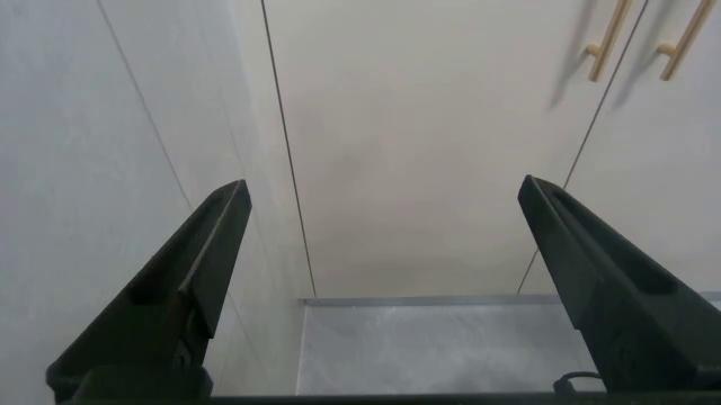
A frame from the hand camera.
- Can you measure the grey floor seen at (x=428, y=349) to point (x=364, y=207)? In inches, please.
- 13.1 in
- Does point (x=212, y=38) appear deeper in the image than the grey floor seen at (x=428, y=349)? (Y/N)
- N
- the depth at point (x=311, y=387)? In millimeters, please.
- 672 mm
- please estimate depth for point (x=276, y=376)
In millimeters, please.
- 546 mm
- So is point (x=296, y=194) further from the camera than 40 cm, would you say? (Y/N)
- Y
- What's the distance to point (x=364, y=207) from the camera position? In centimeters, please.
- 59.8 cm
